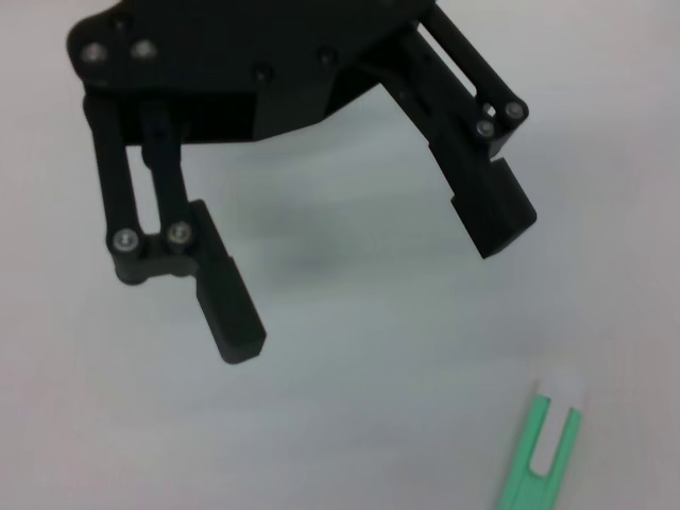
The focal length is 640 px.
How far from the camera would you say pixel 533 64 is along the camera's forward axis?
0.305 metres

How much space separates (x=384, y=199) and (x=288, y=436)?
4.13 inches

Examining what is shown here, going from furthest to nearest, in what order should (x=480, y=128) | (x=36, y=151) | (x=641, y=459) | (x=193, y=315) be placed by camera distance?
(x=36, y=151) → (x=193, y=315) → (x=641, y=459) → (x=480, y=128)

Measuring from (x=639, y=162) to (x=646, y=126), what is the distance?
21 mm

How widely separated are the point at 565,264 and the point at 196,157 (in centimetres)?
16.3

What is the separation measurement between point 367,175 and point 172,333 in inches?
4.06

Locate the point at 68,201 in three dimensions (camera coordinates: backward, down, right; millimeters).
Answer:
(-277, -24, -119)

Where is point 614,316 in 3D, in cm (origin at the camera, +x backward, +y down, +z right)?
(-23.2, 2.1, 9.6)

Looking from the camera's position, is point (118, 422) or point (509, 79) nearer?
point (118, 422)

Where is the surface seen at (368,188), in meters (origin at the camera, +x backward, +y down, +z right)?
(-0.272, -0.029, 0.009)

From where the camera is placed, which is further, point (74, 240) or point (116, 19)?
point (74, 240)

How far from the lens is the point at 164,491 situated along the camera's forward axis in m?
0.210

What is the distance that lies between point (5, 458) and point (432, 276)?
0.162 m

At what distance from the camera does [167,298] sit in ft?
0.814

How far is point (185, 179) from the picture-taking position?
0.281m

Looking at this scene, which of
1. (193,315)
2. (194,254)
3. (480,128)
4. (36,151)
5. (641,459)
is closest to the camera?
(194,254)

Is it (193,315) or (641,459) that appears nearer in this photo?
(641,459)

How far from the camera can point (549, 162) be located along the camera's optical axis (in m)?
0.273

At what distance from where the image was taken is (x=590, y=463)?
0.205 m

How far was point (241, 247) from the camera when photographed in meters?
0.260

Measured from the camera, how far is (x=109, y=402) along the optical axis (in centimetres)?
22.7

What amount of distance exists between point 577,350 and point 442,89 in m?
0.113

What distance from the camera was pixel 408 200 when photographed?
267 millimetres
